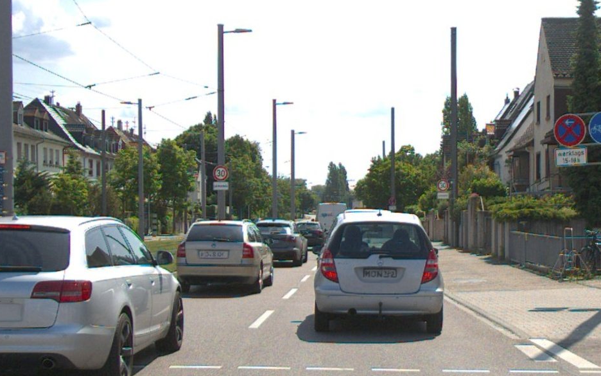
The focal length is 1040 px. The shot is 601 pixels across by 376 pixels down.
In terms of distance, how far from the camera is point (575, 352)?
39.0 ft

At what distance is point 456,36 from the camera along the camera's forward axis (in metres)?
54.0

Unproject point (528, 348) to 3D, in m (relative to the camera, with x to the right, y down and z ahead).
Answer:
(2.73, 1.83, 12.20)

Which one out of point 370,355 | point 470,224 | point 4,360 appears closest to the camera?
point 4,360

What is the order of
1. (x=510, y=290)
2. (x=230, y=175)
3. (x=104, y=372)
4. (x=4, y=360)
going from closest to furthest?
(x=4, y=360), (x=104, y=372), (x=510, y=290), (x=230, y=175)

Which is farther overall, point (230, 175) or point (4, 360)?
point (230, 175)

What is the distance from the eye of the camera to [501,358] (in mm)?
11255

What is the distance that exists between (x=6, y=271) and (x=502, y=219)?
29.4m

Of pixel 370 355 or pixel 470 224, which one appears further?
pixel 470 224

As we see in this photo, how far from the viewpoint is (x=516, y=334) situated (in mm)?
13832

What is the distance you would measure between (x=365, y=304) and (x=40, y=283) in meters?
5.90

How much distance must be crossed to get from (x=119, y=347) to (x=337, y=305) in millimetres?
4992

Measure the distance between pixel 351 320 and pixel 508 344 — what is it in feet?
6.78

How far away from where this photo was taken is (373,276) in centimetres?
1330

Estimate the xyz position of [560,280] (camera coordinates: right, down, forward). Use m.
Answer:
(6.21, 2.10, 24.32)

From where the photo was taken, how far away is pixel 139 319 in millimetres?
9742

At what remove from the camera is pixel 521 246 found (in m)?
32.6

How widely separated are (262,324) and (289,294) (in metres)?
6.53

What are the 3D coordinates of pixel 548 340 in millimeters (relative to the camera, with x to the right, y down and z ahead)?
(3149, 1853, 12942)

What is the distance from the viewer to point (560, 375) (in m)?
10.1

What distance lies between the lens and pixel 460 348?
1228cm

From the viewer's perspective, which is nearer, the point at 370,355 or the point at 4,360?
the point at 4,360

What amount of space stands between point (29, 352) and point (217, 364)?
3403 mm
